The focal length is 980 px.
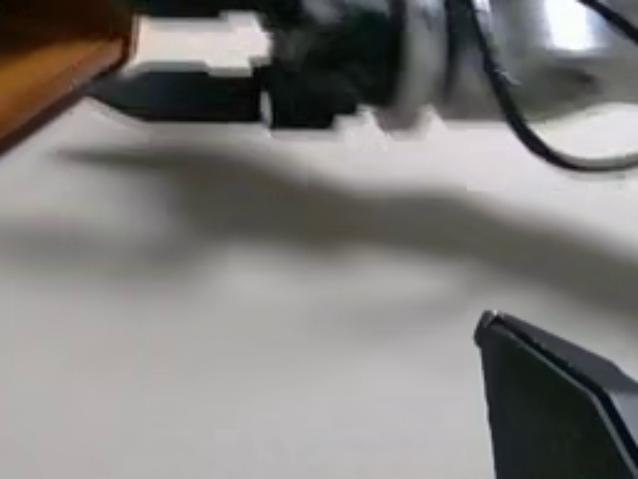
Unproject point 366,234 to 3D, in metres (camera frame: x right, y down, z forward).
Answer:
(0.017, -0.002, 0.392)

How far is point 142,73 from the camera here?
0.395m

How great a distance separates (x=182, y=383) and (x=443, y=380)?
0.084 metres

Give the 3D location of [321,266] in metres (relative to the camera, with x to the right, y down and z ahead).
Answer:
(0.000, 0.010, 0.364)

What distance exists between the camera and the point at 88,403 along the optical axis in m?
0.271

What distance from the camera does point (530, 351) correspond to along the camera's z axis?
10.3 cm

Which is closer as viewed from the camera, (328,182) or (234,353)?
(234,353)

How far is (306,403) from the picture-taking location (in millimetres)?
294

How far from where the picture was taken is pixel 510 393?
0.108m

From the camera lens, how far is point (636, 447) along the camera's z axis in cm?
8.6

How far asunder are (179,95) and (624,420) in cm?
32.8

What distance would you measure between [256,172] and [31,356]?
161 mm

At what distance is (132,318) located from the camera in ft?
1.025

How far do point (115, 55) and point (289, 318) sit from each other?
0.197m

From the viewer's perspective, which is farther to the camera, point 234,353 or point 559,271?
point 559,271

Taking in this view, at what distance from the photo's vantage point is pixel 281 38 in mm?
367

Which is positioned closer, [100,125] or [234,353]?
[234,353]

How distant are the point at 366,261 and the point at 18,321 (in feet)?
0.442

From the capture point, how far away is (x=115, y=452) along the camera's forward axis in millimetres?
257

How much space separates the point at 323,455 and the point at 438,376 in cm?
5.9

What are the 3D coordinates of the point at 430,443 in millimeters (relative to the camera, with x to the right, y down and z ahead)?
(31, 58, 290)
